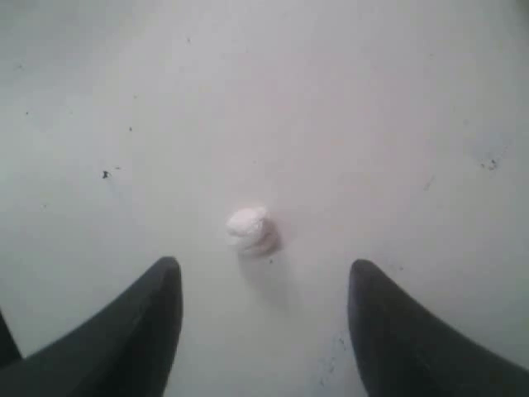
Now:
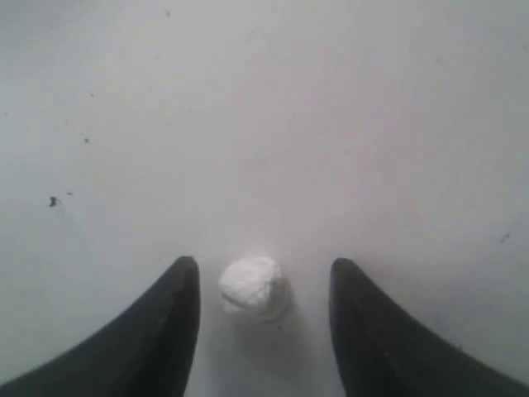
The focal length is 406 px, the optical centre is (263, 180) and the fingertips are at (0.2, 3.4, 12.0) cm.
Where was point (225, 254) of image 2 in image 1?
[229, 206]
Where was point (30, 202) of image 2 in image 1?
[88, 175]
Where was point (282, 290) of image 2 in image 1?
[271, 229]
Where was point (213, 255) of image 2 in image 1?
[220, 207]
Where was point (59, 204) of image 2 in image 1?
[110, 176]
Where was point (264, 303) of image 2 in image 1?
[258, 237]
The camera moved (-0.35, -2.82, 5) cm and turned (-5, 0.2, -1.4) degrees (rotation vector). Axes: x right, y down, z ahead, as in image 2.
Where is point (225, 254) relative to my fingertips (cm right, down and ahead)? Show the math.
Same point in image 1: (229, 206)
Lens distortion: small
Without the rotation = (229, 206) rotated by (5, -0.2, 1.4) degrees = (227, 170)
Shift in y = 170 - 254 = -84 px
Pixels from centre = 170 - 180 = -10 px
Depth = (focal length * move down - pixels from centre * move ahead) / shift = (406 * (-2.82) - (-10) * 5) / (-84) = (-1144.92 - (-50)) / (-84) = -1094.92 / (-84) = 13.0 cm
Right of the camera = (x - centre x) * depth / focal length = (225 - 263) * 13.0 / 406 = -1.2 cm
Down from the camera = (y - centre y) * depth / focal length = (254 - 180) * 13.0 / 406 = 2.4 cm
Offset = (right, down, depth) - fingertips = (-1.2, 2.4, 13.0) - (0.2, 3.4, 12.0) = (-1.4, -1.0, 1.0) cm
Between the fingers? maybe
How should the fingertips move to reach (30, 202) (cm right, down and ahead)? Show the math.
Same point in image 1: (88, 175)
Lens distortion: small
Without the rotation = (88, 175) rotated by (5, -0.2, 1.4) degrees = (86, 135)
Shift in y = 135 - 202 = -67 px
Pixels from centre = 135 - 180 = -45 px
Depth = (focal length * move down - pixels from centre * move ahead) / shift = (406 * (-2.82) - (-45) * 5) / (-67) = (-1144.92 - (-225)) / (-67) = -919.92 / (-67) = 13.7 cm
Right of the camera = (x - centre x) * depth / focal length = (30 - 263) * 13.7 / 406 = -7.9 cm
Down from the camera = (y - centre y) * depth / focal length = (202 - 180) * 13.7 / 406 = 0.7 cm
Offset = (right, down, depth) - fingertips = (-7.9, 0.7, 13.7) - (0.2, 3.4, 12.0) = (-8.1, -2.7, 1.7) cm
Between the fingers? no
